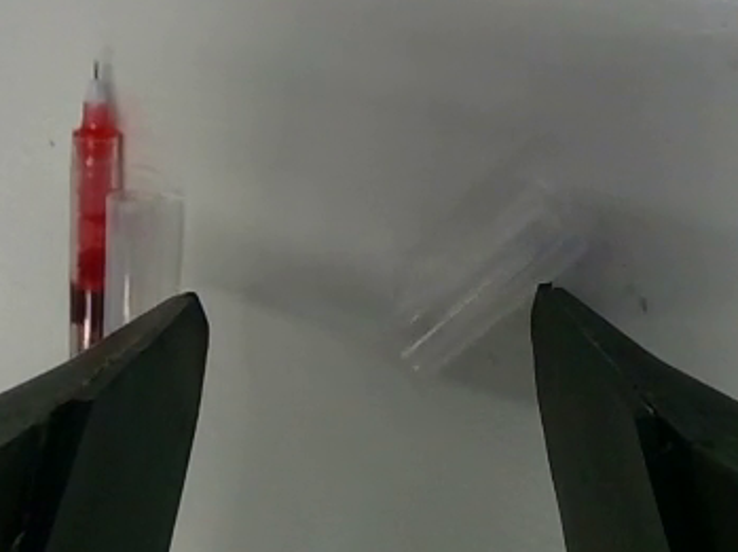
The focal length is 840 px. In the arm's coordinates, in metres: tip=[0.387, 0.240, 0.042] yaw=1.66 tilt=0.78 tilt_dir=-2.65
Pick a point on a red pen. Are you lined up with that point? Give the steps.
Red pen: pixel (100, 134)
Spot straight below the gripper: (394, 292)
Error right in the image: about -0.063 m
Error up in the image: about 0.030 m
Image right, in the arm's axes = (cos(yaw), sin(yaw)) = (cos(1.66), sin(1.66)) = (-0.089, 0.996)
Image up, in the arm's axes = (-sin(yaw), cos(yaw)) = (-0.996, -0.089)
Move = error right * image right + error up * image up = -0.063 * (-0.089, 0.996) + 0.030 * (-0.996, -0.089) = (-0.024, -0.065) m
Target = tip + move = (0.387, 0.240) + (-0.024, -0.065) = (0.363, 0.175) m
Length of the move = sqrt((-0.024)^2 + (-0.065)^2) = 0.069 m
Lined up (within 0.02 m)? 0.069 >= 0.02, so no
